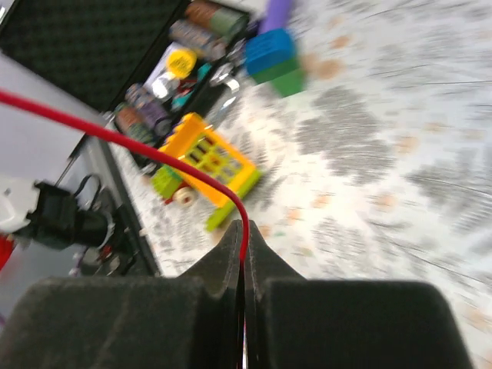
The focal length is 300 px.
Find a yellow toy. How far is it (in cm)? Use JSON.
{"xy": [194, 142], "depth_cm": 37.9}
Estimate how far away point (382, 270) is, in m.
0.262
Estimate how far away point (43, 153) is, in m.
0.703
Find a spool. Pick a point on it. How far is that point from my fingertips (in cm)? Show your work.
Where the fingertips would meet: at (243, 226), depth ≈ 14.9 cm
Spool: at (209, 48), depth ≈ 46.9 cm
Ahead = object depth - fingertip depth = 46.9 - 14.9 = 32.0 cm
Right of the fingertips ≈ -5.6 cm
Down from the fingertips ≈ -23.7 cm
Distance = √(ahead² + right² + down²) = √(32.0² + (-5.6)² + (-23.7)²) = 40.2 cm
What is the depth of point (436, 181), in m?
0.260
